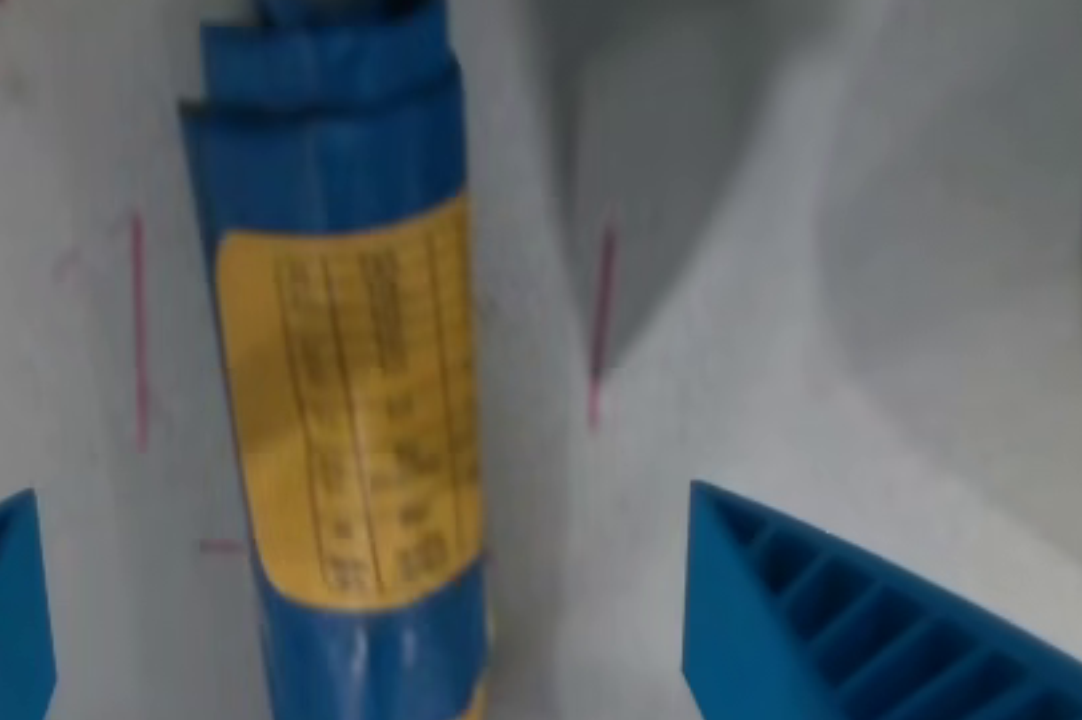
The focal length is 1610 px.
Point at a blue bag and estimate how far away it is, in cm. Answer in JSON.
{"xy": [350, 470], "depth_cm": 19.9}
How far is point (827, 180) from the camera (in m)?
0.220
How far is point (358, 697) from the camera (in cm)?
21.3
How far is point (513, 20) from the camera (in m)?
0.211
